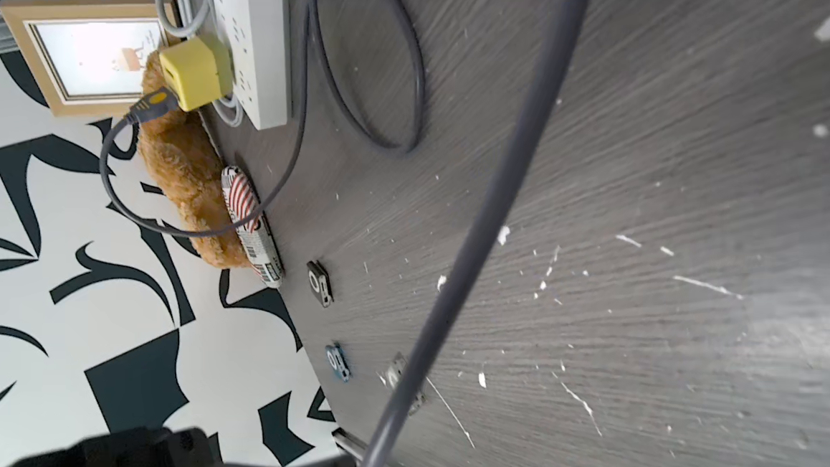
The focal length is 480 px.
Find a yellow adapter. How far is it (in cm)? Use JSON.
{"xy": [196, 64], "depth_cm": 36.3}
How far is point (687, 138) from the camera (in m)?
0.134
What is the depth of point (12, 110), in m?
0.707
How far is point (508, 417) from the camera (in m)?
0.281
